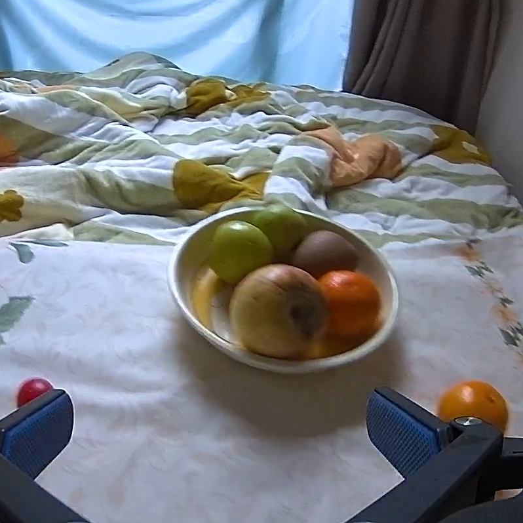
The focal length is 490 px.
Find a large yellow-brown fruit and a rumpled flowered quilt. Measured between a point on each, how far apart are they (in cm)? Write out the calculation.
Large yellow-brown fruit: at (276, 311), depth ≈ 32.8 cm
Rumpled flowered quilt: at (23, 153), depth ≈ 89.0 cm
Difference across the image ≈ 50.8 cm
Depth difference = 89.0 − 32.8 = 56.2 cm
Total distance = √(difference across the image² + depth difference²) = √(50.8² + 56.2²) = 75.8 cm
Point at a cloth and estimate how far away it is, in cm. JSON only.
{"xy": [101, 324], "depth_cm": 38.9}
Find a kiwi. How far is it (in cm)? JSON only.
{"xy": [324, 253], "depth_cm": 41.2}
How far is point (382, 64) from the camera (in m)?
1.309
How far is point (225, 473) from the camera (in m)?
0.303
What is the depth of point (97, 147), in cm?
91.3
